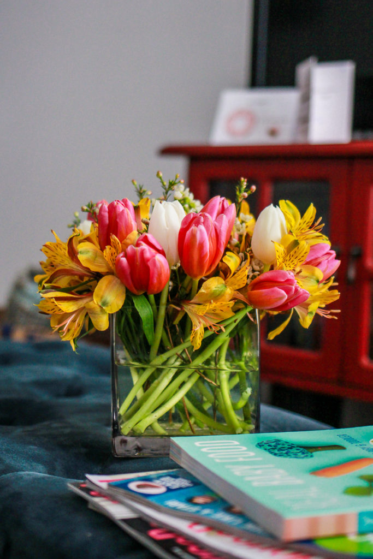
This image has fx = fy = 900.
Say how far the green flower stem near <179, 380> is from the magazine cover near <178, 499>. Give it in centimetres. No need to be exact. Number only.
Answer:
18
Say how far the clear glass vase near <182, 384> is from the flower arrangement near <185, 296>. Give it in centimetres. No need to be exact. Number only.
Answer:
9
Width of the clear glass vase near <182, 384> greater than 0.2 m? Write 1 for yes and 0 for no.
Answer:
0
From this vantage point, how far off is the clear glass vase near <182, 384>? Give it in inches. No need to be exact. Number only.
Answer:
35
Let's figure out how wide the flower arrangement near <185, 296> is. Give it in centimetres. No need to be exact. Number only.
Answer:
28
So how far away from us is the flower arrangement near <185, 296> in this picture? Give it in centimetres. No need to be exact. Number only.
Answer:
89
